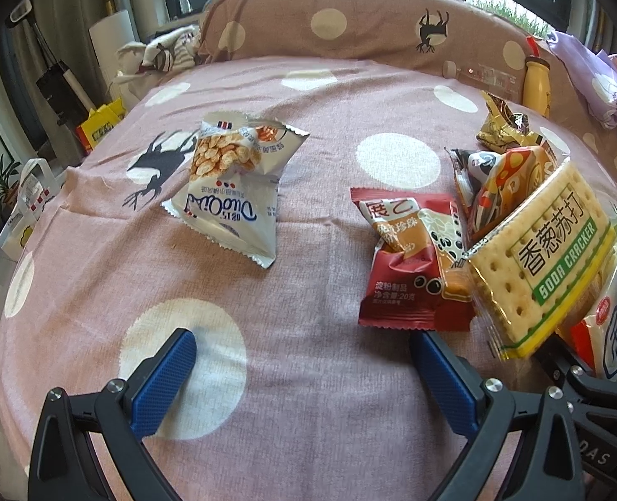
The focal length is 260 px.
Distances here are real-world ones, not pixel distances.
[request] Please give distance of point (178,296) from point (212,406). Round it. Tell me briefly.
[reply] Somewhere around 6 centimetres.
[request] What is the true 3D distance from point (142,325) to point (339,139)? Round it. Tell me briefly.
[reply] Just about 18 centimetres.
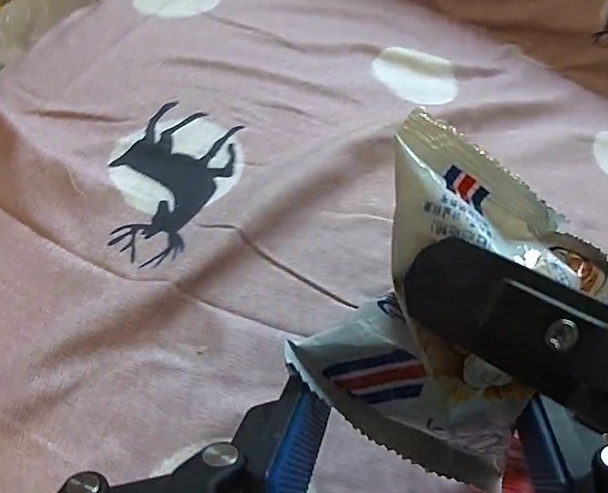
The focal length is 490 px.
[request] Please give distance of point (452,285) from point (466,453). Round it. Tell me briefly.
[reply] Somewhere around 4 centimetres.
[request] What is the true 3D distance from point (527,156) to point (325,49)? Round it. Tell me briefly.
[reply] Just about 17 centimetres.
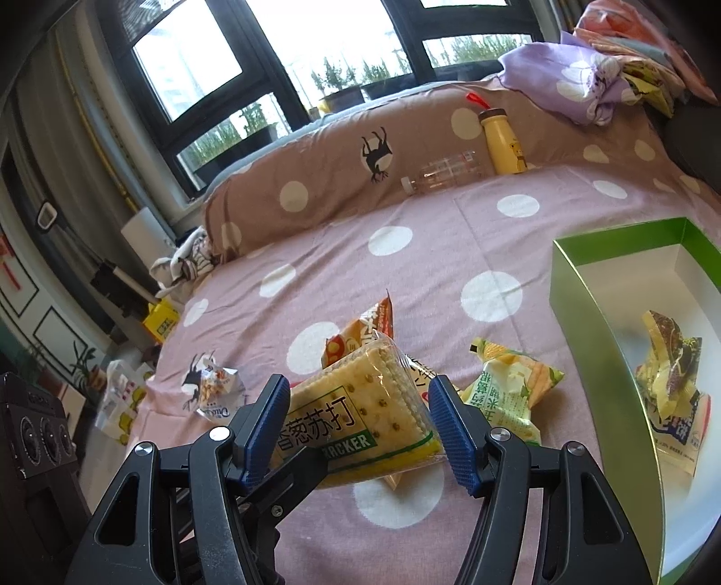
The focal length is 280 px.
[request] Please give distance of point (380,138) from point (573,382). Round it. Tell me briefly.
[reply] Somewhere around 52 centimetres.
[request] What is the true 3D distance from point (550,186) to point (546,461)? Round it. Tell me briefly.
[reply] Just about 45 centimetres.
